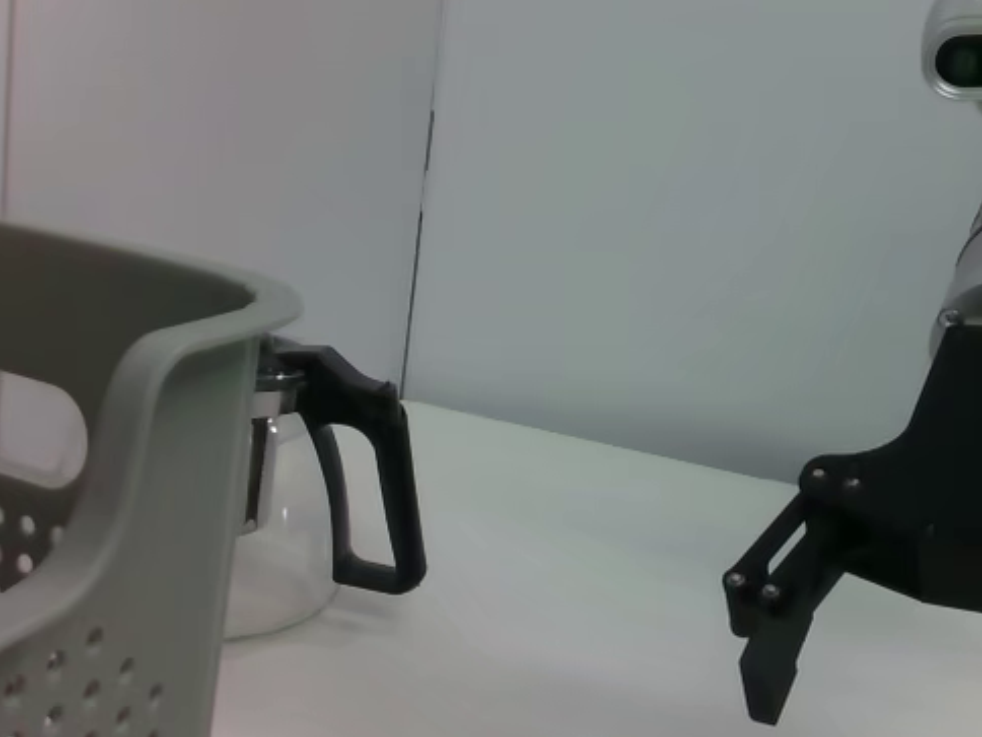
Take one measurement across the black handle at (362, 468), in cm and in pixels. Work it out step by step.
Actual size ≈ 11.0 cm
Opposite edges: (333, 350), (394, 593)
Size in pixels = √((394 − 333)² + (593 − 350)²) = 251 px
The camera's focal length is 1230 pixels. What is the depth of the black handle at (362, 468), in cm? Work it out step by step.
Distance from the camera = focal length × actual size ÷ size in pixels = 1230 × 11.0 ÷ 251 = 53.9 cm
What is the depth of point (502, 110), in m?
0.881
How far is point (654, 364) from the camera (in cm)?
89.8
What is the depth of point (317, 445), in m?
0.532
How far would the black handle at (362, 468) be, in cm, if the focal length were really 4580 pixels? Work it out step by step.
Distance from the camera = focal length × actual size ÷ size in pixels = 4580 × 11.0 ÷ 251 = 200.7 cm
